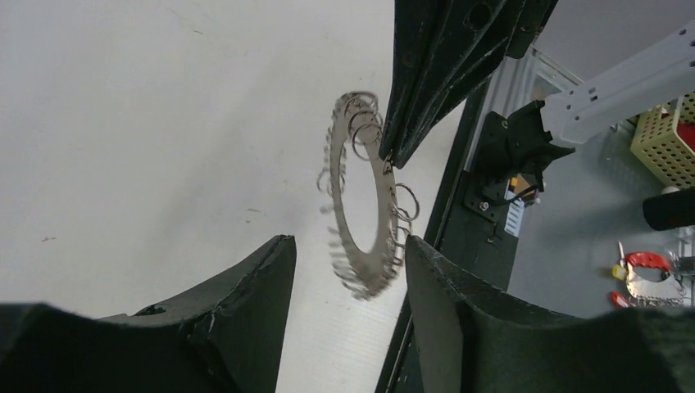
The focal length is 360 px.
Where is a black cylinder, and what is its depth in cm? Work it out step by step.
Position in the image: (670, 208)
Edge pixels: (667, 193), (673, 228)
Span in pixels = √((673 − 667)² + (228 − 193)²) = 36 px
Physical span ≈ 6.7 cm
Depth = focal length × physical span ÷ span in pixels = 360 × 6.7 ÷ 36 = 67.0 cm
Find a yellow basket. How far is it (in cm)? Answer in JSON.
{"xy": [665, 134], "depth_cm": 66.1}
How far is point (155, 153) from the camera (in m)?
0.44
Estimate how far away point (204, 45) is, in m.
0.49
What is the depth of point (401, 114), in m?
0.17
